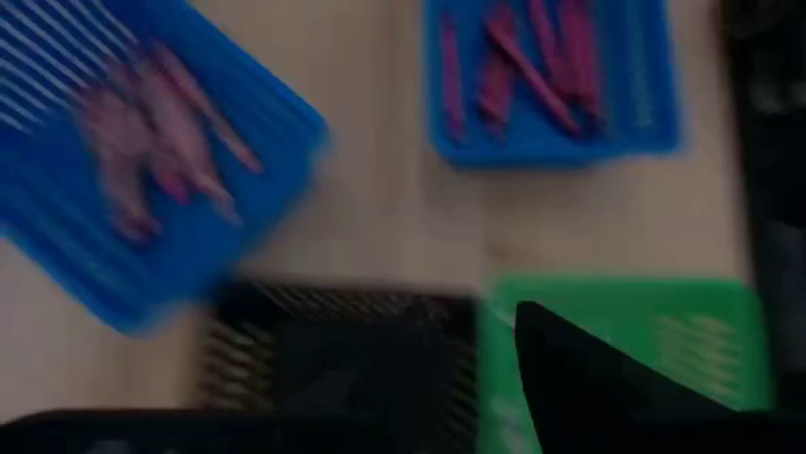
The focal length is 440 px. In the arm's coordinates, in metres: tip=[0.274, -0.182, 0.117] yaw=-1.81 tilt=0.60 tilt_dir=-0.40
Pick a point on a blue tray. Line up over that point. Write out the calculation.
Blue tray: at (128, 278)
Going straight down, the gripper lands at: (436, 342)
Error right in the image ≈ -0.137 m
Error up in the image ≈ 0.026 m
Image right, in the arm's axes = (cos(yaw), sin(yaw)) = (cos(-1.81), sin(-1.81)) = (-0.237, -0.972)
Image up, in the arm's axes = (-sin(yaw), cos(yaw)) = (0.972, -0.237)
Move = error right × image right + error up × image up = -0.137 × (-0.237, -0.972) + 0.026 × (0.972, -0.237) = (0.058, 0.127) m
Goal = tip + move = (0.274, -0.182) + (0.058, 0.127) = (0.332, -0.055) m
Length of the move = √(0.058² + 0.127²) = 0.140 m
Lined up before the move (within 0.02 m)? 0.140 ≥ 0.02, so no
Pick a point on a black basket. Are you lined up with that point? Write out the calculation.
Black basket: at (319, 351)
Going straight down, the gripper lands at: (436, 342)
Error right in the image ≈ -0.058 m
Error up in the image ≈ -0.004 m
Image right, in the arm's axes = (cos(yaw), sin(yaw)) = (cos(-1.81), sin(-1.81)) = (-0.237, -0.972)
Image up, in the arm's axes = (-sin(yaw), cos(yaw)) = (0.972, -0.237)
Move = error right × image right + error up × image up = -0.058 × (-0.237, -0.972) + (-0.004) × (0.972, -0.237) = (0.010, 0.057) m
Goal = tip + move = (0.274, -0.182) + (0.010, 0.057) = (0.284, -0.125) m
Length of the move = √(0.010² + 0.057²) = 0.058 m
Lined up (within 0.02 m)? 0.058 ≥ 0.02, so no
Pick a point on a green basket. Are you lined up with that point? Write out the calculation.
Green basket: at (682, 323)
Going straight down, the gripper lands at: (436, 342)
Error right in the image ≈ 0.119 m
Error up in the image ≈ 0.009 m
Image right, in the arm's axes = (cos(yaw), sin(yaw)) = (cos(-1.81), sin(-1.81)) = (-0.237, -0.972)
Image up, in the arm's axes = (-sin(yaw), cos(yaw)) = (0.972, -0.237)
Move = error right × image right + error up × image up = 0.119 × (-0.237, -0.972) + 0.009 × (0.972, -0.237) = (-0.019, -0.118) m
Goal = tip + move = (0.274, -0.182) + (-0.019, -0.118) = (0.255, -0.300) m
Length of the move = √((-0.019)² + (-0.118)²) = 0.120 m
Lined up (within 0.02 m)? 0.120 ≥ 0.02, so no
